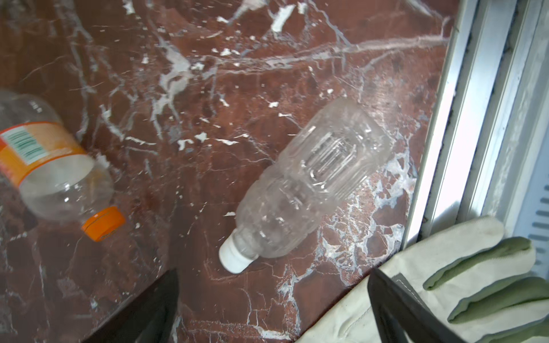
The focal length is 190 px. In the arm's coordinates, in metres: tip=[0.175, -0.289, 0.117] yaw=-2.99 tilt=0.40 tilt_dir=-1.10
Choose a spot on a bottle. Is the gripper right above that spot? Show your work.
Bottle: pixel (338, 150)
Going straight down, the gripper lands at: (280, 237)
Gap right in the image ≈ 0.041 m
Gap up in the image ≈ 0.061 m
Image right, in the arm's axes = (cos(yaw), sin(yaw)) = (cos(-2.99), sin(-2.99)) = (-0.989, -0.151)
Image up, in the arm's axes = (-sin(yaw), cos(yaw)) = (0.151, -0.989)
Move = gap right × image right + gap up × image up = 0.041 × (-0.989, -0.151) + 0.061 × (0.151, -0.989) = (-0.031, -0.067) m
New position = tip + move = (0.175, -0.289) + (-0.031, -0.067) = (0.144, -0.356) m
Length of the move = √((-0.031)² + (-0.067)²) = 0.074 m
Lined up (within 0.02 m)? 0.074 ≥ 0.02, so no
